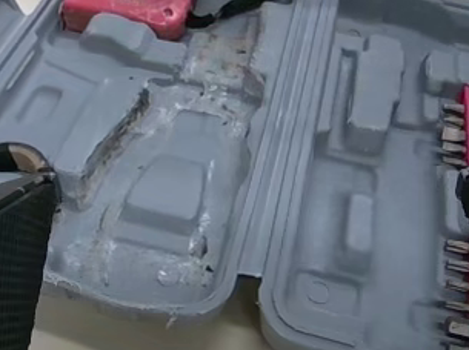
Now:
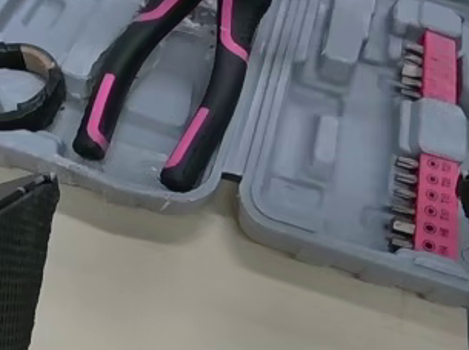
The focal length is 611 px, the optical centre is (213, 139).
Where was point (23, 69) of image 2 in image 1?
[13, 170]
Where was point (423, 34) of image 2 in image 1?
[462, 91]
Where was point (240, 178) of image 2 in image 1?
[260, 280]
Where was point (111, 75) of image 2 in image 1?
moved
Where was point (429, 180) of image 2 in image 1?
out of view
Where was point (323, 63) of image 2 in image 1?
[350, 132]
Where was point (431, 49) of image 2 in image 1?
out of view
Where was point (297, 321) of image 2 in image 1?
out of view
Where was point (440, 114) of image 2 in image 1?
out of view
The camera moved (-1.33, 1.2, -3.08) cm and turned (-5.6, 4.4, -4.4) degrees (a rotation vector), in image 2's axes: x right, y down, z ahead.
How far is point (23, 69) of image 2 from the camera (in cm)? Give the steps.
In image 1: (13, 170)
Lens distortion: small
With the camera's turn undone = (13, 170) rotated by (5.6, -4.4, 4.4) degrees = (-40, 93)
Disparity in x = -40 - 23 = -63 px
Pixels from centre = -40 - 213 = -253 px
Depth = (focal length · move right - pixels from centre · move ahead) / disparity = (611 · (-1.33) - (-253) · (-3.08)) / (-63) = (-812.63 - 779.24) / (-63) = -1591.87 / (-63) = 25.3 cm
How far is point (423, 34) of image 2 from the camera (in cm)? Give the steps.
In image 1: (462, 91)
Lens distortion: small
With the camera's turn undone = (462, 91) rotated by (5.6, -4.4, 4.4) degrees = (416, 50)
Disparity in y = 50 - 34 = 16 px
Pixels from centre = 50 - 139 = -89 px
Depth = (focal length · move down - pixels from centre · move ahead) / disparity = (611 · 1.2 - (-89) · (-3.08)) / 16 = (733.2 - 274.12) / 16 = 459.08 / 16 = 28.7 cm
